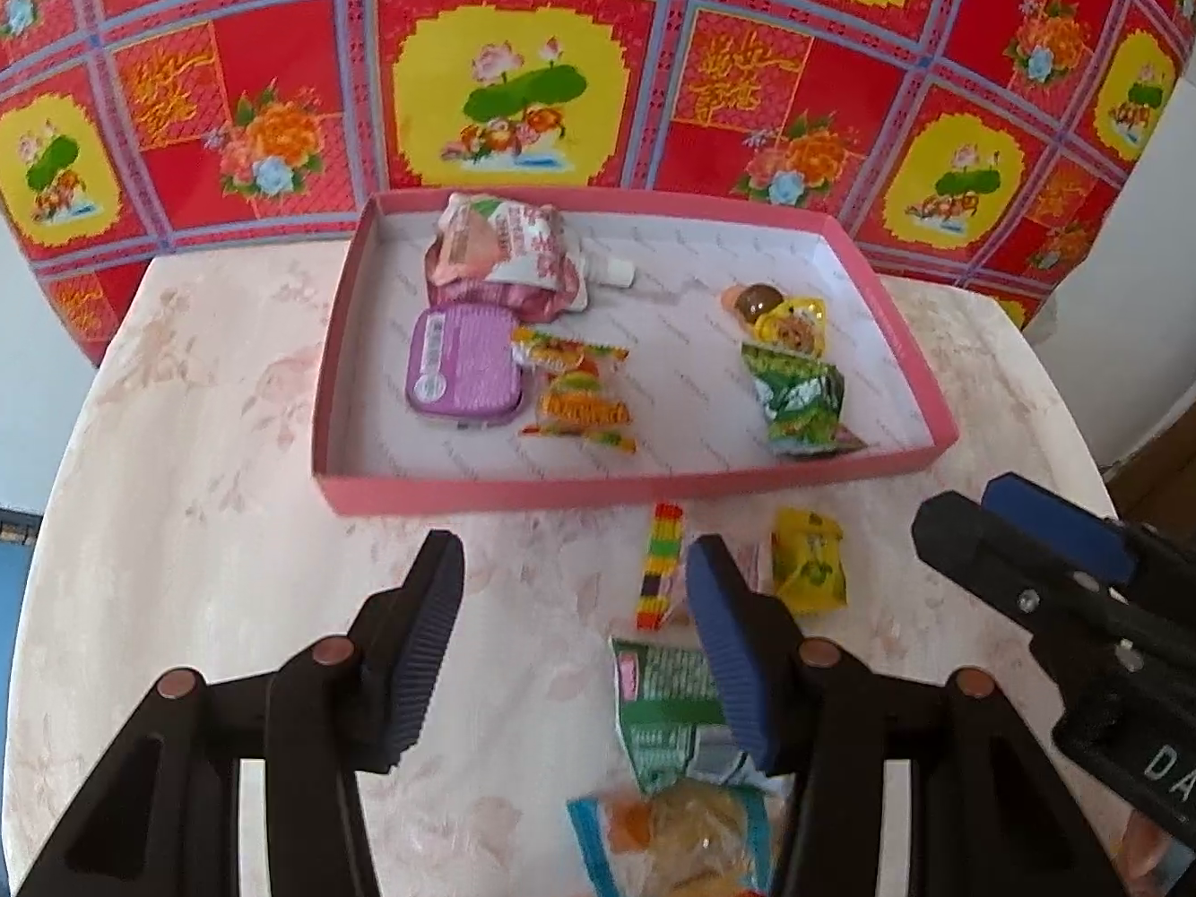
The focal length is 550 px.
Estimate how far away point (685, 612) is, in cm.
18.1
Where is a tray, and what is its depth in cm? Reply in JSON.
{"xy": [386, 461], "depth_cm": 21.1}
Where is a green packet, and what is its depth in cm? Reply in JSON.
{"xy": [675, 736], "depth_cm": 13.5}
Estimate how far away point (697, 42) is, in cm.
21.9
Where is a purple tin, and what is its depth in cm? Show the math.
Pixel: (461, 376)
Edges: (408, 364), (515, 364)
Size in the image = 515 − 408 = 107 px
True size ≈ 4.5 cm
Distance from the camera = focal length × true size ÷ size in the image = 550 × 4.5 ÷ 107 = 23.1 cm
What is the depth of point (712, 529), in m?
0.209
